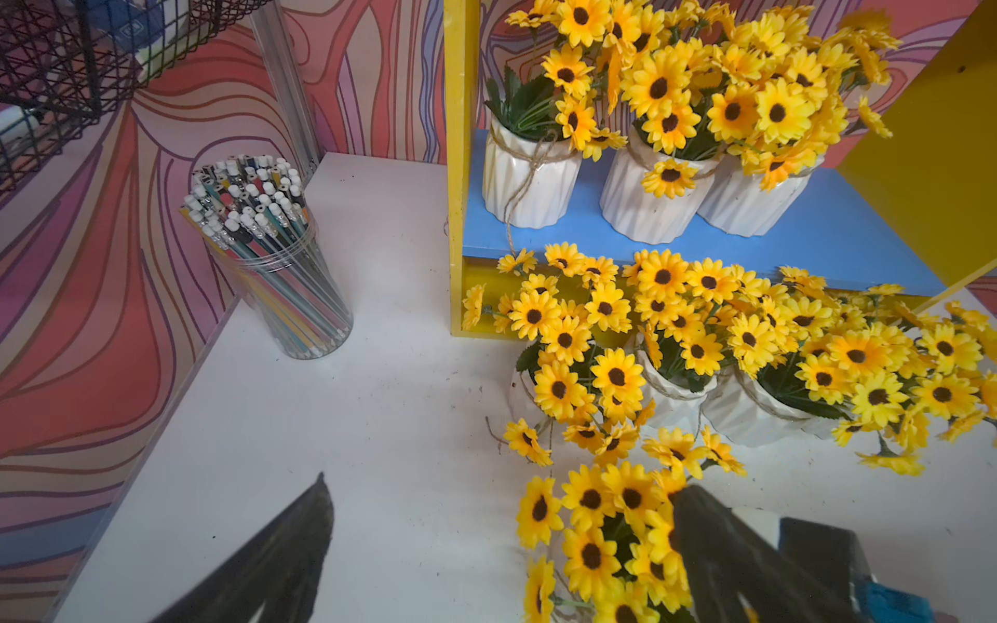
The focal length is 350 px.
### Quick sanity check: is the outer pot located at (541, 206) closer than 50 centimeters to the end effector tips?
yes

### Please say distance from gripper finger tip until the sunflower located at (590, 567). I need it in cm. A rough figure will do.
roughly 12 centimeters

### What left-right and up-down translation of the end effector aligns it with the twine located at (545, 144), leaving depth alone? I need it in cm. A rough figure will do.
4 centimeters right and 7 centimeters up

### How far back from the lens is the twine located at (545, 144)? I need it in cm. A rough figure will do.
roughly 28 centimeters

